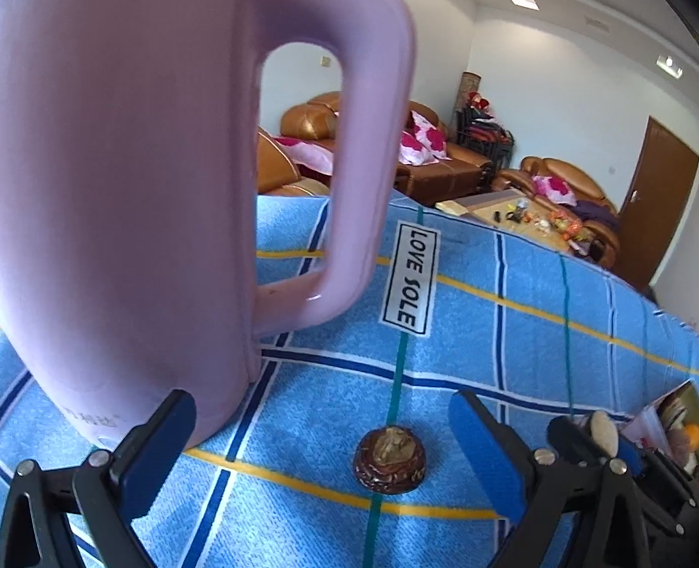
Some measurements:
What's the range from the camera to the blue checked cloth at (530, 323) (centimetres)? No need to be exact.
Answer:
22 centimetres
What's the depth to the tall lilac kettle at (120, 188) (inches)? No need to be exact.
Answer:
2 inches
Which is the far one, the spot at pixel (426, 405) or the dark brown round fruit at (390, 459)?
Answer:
the spot at pixel (426, 405)
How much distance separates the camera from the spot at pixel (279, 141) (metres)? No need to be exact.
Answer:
1.24 metres
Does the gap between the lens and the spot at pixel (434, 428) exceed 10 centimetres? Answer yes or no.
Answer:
yes
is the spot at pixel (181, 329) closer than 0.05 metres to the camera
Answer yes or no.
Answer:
no
